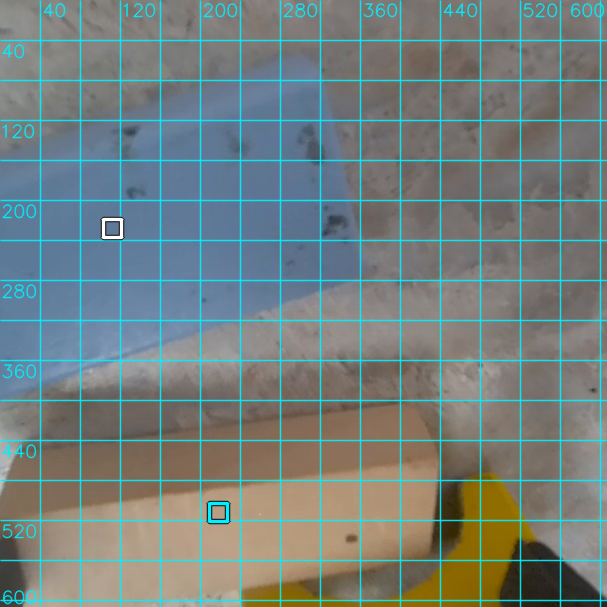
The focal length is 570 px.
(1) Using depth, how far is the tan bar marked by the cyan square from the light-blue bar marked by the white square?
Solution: 52 millimetres
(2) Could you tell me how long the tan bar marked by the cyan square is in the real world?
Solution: 73 millimetres
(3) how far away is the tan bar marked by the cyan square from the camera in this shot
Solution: 99 millimetres
